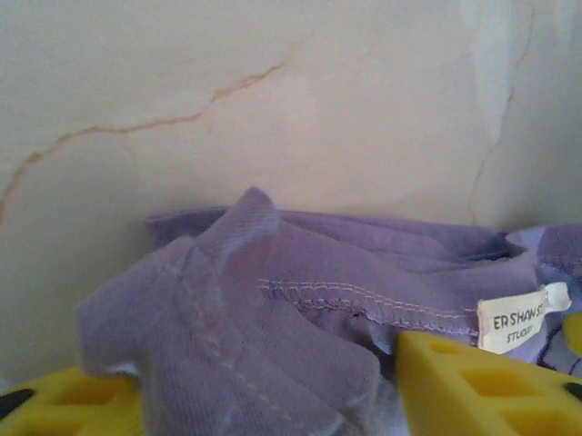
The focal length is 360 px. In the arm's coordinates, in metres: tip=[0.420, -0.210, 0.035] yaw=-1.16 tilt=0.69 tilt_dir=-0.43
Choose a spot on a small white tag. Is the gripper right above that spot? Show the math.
Small white tag: pixel (514, 320)
Going straight down, the gripper lands at: (297, 350)
Gap right in the image ≈ 0.063 m
Gap up in the image ≈ 0.003 m
Image right, in the arm's axes = (cos(yaw), sin(yaw)) = (cos(-1.16), sin(-1.16)) = (0.399, -0.917)
Image up, in the arm's axes = (-sin(yaw), cos(yaw)) = (0.917, 0.399)
Move = gap right × image right + gap up × image up = 0.063 × (0.399, -0.917) + 0.003 × (0.917, 0.399) = (0.028, -0.057) m
Goal = tip + move = (0.420, -0.210) + (0.028, -0.057) = (0.448, -0.267) m
Distance to move = √(0.028² + (-0.057)²) = 0.064 m
Lined up (within 0.02 m)? 0.064 ≥ 0.02, so no
